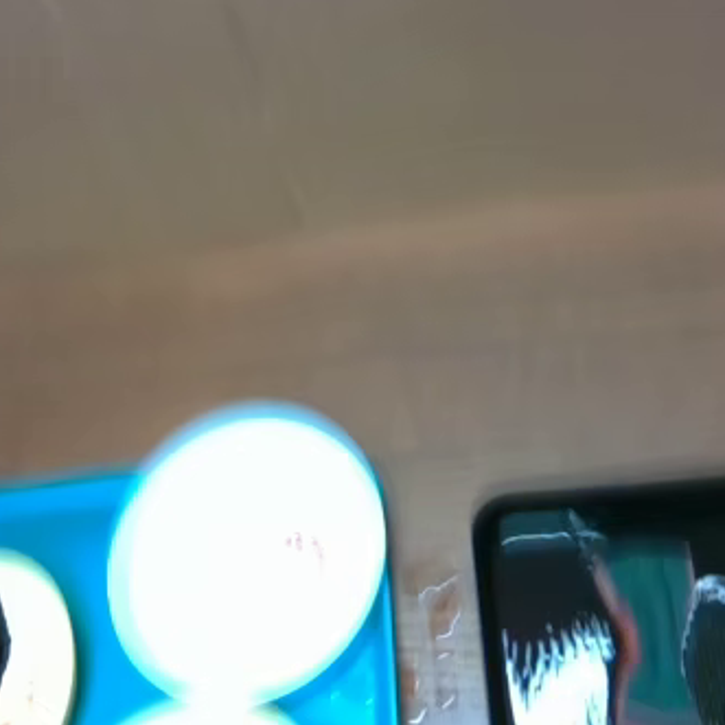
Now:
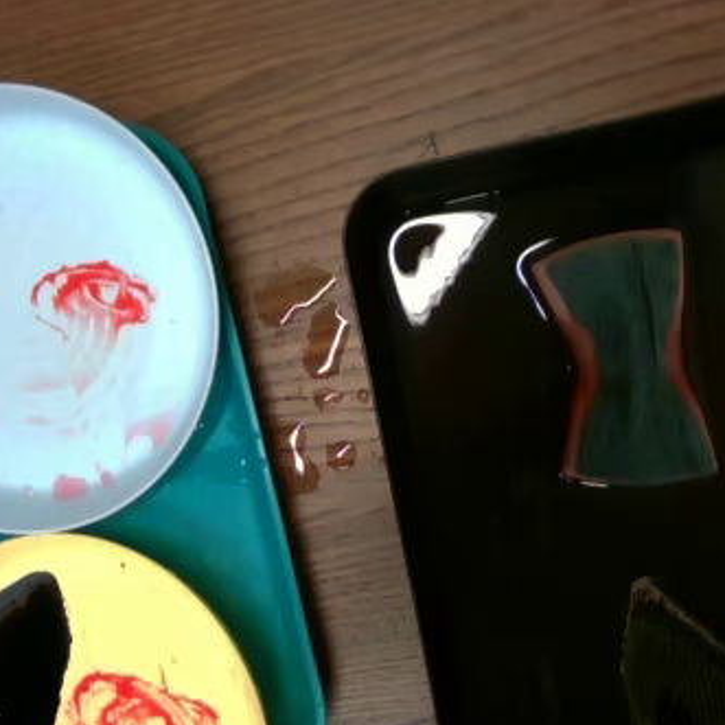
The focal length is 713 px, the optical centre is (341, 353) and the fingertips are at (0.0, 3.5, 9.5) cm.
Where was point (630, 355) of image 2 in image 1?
[658, 636]
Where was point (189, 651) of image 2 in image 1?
out of view
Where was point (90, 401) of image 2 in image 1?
[283, 616]
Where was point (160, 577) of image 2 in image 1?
out of view
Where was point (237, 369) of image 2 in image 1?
[384, 619]
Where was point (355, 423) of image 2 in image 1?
[460, 676]
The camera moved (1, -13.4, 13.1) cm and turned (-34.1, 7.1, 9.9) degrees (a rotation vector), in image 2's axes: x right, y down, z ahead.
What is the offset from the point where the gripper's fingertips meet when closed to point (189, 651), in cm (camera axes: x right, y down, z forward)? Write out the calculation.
Match in image 1: out of view, so can't triangulate
Depth by eye ≈ 29.9 cm
Right of the camera = (x - centre x) · depth / focal length = (189 - 341) · 29.9 / 713 = -6.4 cm
Down from the camera = (y - centre y) · depth / focal length = (651 - 353) · 29.9 / 713 = 12.5 cm
From the fingertips = (right, down, depth) - fingertips = (-6.4, 12.5, 29.9) - (0.0, 3.5, 9.5) = (-6.4, 9.0, 20.4) cm
Between the fingers? no
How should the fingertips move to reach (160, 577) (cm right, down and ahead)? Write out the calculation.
Match in image 1: out of view, so can't triangulate
Depth by eye ≈ 29.7 cm
Right of the camera = (x - centre x) · depth / focal length = (160 - 341) · 29.7 / 713 = -7.5 cm
Down from the camera = (y - centre y) · depth / focal length = (577 - 353) · 29.7 / 713 = 9.3 cm
From the fingertips = (right, down, depth) - fingertips = (-7.5, 9.3, 29.7) - (0.0, 3.5, 9.5) = (-7.5, 5.8, 20.2) cm
Between the fingers? no
